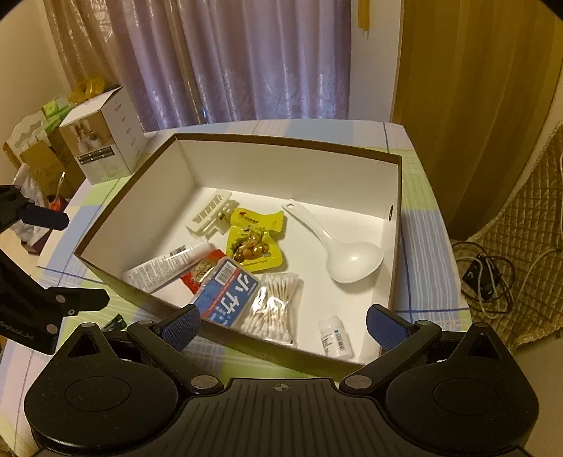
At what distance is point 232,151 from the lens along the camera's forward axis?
36.8cm

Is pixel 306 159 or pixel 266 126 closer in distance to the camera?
pixel 306 159

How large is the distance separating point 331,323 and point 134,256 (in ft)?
0.961

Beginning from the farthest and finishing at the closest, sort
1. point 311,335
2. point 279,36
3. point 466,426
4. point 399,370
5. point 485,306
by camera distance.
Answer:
1. point 279,36
2. point 485,306
3. point 311,335
4. point 399,370
5. point 466,426

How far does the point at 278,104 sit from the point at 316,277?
135.1 cm

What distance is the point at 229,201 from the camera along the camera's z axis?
1.338ft

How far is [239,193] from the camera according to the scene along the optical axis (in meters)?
0.437

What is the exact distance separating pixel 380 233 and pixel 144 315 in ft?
1.166

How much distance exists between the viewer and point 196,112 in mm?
1387

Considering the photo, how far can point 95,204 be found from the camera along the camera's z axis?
0.476 metres

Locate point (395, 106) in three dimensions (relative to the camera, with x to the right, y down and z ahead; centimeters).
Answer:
(26.9, -32.1, 51.5)

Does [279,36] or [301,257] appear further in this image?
[279,36]

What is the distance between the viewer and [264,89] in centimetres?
131.6

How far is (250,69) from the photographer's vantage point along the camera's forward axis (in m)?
1.223

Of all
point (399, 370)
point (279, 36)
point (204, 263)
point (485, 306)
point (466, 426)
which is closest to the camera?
point (466, 426)

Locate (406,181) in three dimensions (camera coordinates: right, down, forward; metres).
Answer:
(0.226, -0.111, 0.425)

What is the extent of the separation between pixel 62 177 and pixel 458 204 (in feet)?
5.297

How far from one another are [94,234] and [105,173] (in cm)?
32.5

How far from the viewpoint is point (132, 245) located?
1.128ft

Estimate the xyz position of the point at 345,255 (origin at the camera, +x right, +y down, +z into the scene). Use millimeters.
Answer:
(82, 15, 331)

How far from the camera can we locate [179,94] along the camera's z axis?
4.161 feet

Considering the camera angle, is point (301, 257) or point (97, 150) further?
point (97, 150)

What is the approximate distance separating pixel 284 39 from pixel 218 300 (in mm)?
1338
